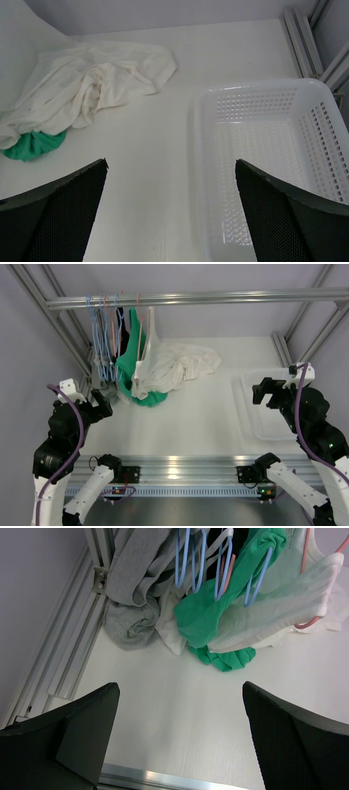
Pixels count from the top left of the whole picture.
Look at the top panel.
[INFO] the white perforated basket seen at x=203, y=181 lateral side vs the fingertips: right
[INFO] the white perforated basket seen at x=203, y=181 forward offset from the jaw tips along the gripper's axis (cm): 9.5
